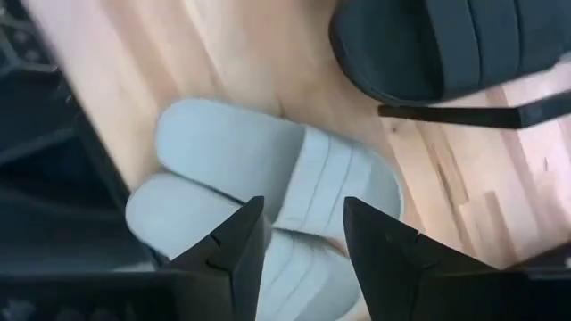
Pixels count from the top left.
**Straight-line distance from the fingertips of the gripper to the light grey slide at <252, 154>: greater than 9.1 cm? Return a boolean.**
True

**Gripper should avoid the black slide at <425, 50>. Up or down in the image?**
down

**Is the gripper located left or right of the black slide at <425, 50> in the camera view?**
left

